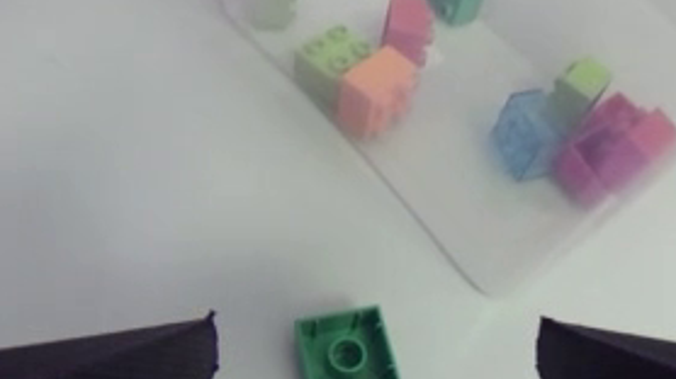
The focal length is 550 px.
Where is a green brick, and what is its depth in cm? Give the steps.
Pixel: (344, 341)
Endpoints: (300, 366), (391, 348)
Span in pixels = √((391 - 300)² + (366 - 348)²) = 93 px
True span ≈ 3.4 cm
Distance = focal length × true span / span in pixels = 550 × 3.4 / 93 = 20.1 cm
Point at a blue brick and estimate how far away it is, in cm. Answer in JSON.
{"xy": [528, 137], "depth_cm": 15.6}
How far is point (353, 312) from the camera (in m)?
0.194
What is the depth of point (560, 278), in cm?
24.4
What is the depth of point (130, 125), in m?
0.250
